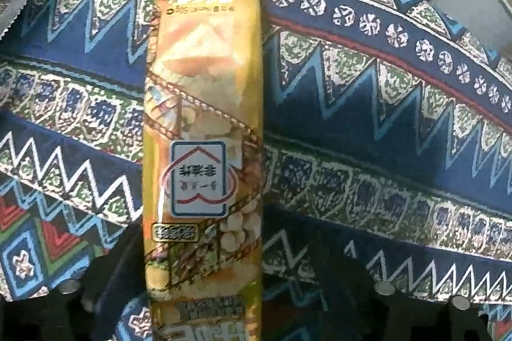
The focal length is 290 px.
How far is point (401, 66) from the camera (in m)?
0.110
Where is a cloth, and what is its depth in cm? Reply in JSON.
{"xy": [409, 144], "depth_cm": 11.5}
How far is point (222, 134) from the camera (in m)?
0.093
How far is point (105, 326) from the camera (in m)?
0.068
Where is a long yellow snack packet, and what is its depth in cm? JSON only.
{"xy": [203, 81], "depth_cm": 9.3}
